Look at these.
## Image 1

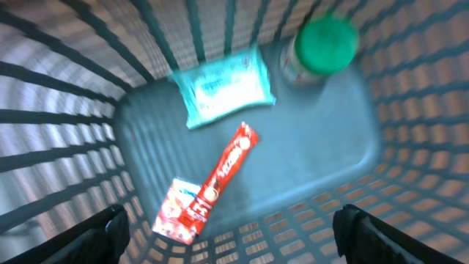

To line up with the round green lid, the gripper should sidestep right.
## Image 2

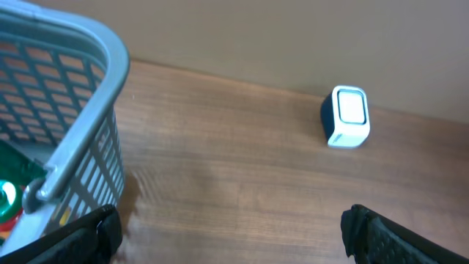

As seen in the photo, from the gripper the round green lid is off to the left.
